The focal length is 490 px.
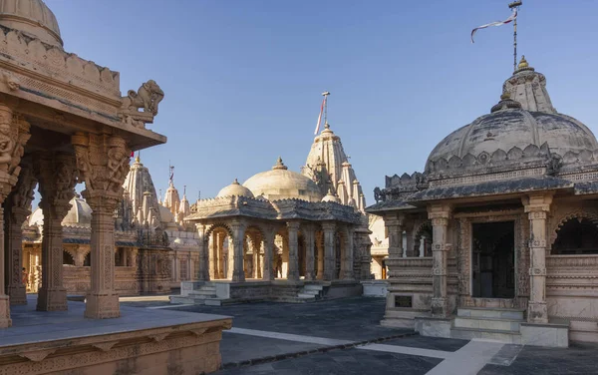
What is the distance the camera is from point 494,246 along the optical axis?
18.5 meters

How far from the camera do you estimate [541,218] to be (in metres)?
12.7

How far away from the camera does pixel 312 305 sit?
2416 centimetres

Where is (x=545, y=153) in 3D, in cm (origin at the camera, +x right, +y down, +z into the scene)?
(659, -92, 1310)

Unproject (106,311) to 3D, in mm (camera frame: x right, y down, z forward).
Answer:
(-3420, 2200, 8703)

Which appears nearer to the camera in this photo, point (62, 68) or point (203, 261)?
point (62, 68)

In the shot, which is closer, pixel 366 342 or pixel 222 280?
pixel 366 342

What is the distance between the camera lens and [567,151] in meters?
14.4

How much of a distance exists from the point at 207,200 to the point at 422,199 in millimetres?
17376

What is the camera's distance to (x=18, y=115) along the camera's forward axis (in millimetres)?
7680

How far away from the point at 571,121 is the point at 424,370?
33.9ft

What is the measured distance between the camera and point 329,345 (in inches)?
464

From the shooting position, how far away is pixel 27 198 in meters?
11.2

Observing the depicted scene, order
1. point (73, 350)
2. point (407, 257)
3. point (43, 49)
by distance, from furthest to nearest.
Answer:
point (407, 257) → point (43, 49) → point (73, 350)

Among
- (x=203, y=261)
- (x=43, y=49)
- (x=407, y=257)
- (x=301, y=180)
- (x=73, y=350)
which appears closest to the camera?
(x=73, y=350)

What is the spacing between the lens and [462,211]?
48.5 feet

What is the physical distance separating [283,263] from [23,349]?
3095 centimetres

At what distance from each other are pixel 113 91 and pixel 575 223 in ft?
50.4

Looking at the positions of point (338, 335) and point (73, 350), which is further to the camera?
point (338, 335)

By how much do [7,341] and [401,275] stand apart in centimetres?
1227

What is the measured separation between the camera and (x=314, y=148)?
5509cm

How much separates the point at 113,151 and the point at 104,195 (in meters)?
0.83

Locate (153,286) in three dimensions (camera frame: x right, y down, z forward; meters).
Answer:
(-10.04, 6.86, 33.97)
